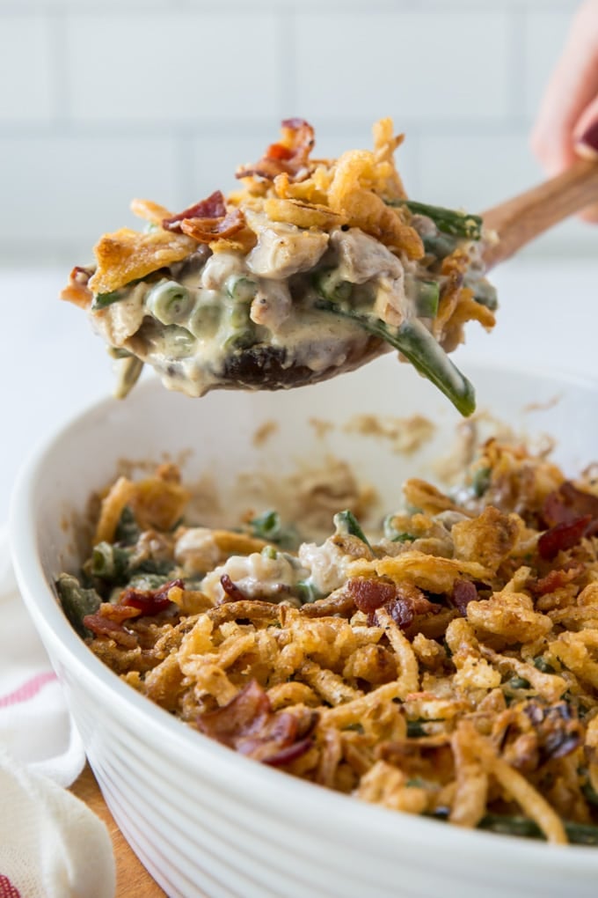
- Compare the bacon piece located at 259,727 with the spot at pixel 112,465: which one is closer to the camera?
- the bacon piece located at 259,727
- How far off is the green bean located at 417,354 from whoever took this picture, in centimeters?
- 33.7 cm
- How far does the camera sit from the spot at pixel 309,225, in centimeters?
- 32.8 cm
